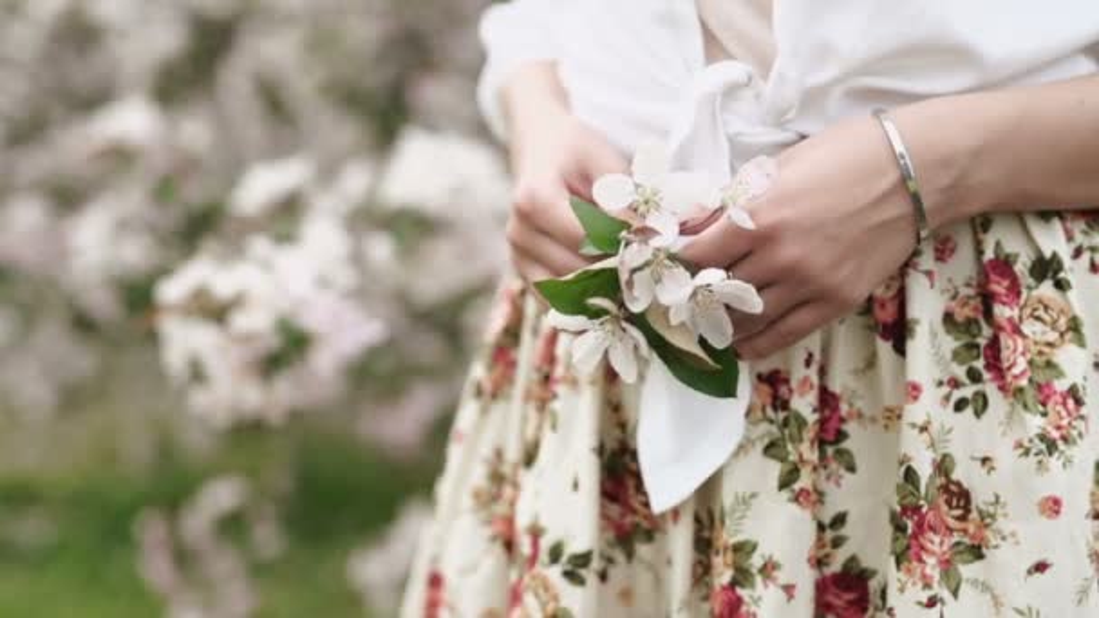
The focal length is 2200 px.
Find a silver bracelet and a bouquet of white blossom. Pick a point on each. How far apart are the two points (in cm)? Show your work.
Silver bracelet: pixel (906, 174), depth ≈ 93.9 cm
Bouquet of white blossom: pixel (657, 275), depth ≈ 93.7 cm
Difference across the image ≈ 11.5 cm
Depth difference = 93.9 - 93.7 = 0.2 cm
Total distance = sqrt(difference across the image^2 + depth difference^2) = sqrt(11.5^2 + 0.2^2) = 11.5 cm
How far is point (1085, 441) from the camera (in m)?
0.954
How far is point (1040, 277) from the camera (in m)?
0.963
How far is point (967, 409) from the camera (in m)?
0.970
